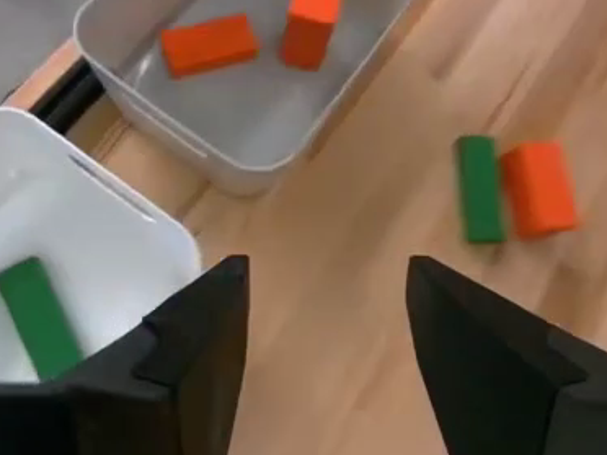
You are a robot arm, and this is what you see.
(1) If the camera image were flipped horizontally, on which side of the green bar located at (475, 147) would the green block located at (22, 281) appear, right or left?
Solution: right
(2) Is the green bar most distant from the right or left edge of the photo?
Solution: left
(3) Which side of the image, right or left, is farther from the green block located at (22, 281)?
Solution: right
